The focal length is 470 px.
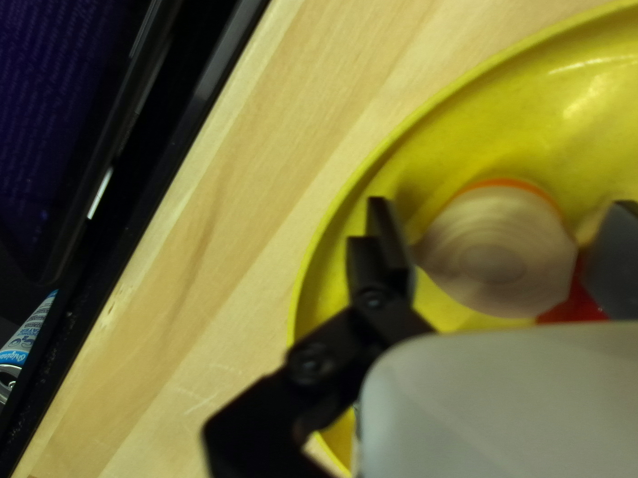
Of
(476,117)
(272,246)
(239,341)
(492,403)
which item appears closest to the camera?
(492,403)

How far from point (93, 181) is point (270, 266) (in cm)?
7.4

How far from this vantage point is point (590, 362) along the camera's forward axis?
73 mm

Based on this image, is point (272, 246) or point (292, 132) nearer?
point (292, 132)

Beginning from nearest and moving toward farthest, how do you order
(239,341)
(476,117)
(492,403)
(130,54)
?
(492,403) → (130,54) → (476,117) → (239,341)

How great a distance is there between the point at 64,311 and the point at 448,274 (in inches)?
6.74

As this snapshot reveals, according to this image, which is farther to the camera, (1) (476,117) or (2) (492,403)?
(1) (476,117)

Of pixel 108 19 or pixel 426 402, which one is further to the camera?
pixel 108 19

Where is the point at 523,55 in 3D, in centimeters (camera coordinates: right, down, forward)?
(5.6, -5.1, 13.1)

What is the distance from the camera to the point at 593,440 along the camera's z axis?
0.06 metres

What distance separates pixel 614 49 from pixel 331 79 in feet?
0.28

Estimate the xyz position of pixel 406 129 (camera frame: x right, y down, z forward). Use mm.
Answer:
(24, -31, 133)

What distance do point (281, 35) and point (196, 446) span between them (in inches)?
8.40

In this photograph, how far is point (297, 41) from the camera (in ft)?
0.49

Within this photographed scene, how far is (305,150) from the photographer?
167 mm

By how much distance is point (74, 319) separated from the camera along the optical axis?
21.7cm

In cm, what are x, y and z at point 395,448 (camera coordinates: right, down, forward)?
(1.0, 2.8, 6.4)

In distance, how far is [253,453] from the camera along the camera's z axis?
0.08m

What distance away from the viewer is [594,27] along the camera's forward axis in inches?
5.05

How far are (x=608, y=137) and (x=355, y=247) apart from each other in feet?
0.30

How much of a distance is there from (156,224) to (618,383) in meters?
0.16

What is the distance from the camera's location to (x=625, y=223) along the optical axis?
138 millimetres

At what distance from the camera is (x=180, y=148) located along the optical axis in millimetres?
170
